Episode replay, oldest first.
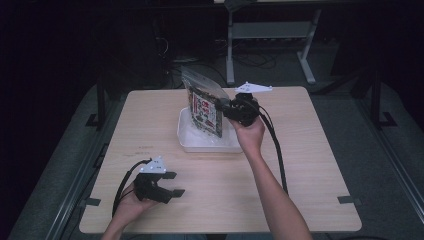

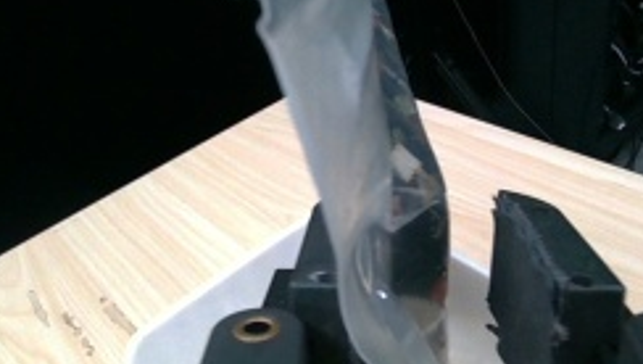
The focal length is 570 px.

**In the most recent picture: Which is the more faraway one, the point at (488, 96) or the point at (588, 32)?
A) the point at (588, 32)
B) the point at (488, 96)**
B)

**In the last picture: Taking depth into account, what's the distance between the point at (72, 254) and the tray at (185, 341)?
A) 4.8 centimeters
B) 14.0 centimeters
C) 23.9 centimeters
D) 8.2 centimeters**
C)

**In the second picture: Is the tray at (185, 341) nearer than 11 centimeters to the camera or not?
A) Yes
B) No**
B)

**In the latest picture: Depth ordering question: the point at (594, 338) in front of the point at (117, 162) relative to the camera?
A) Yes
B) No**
A)

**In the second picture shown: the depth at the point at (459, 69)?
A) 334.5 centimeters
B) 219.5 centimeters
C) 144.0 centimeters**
C)

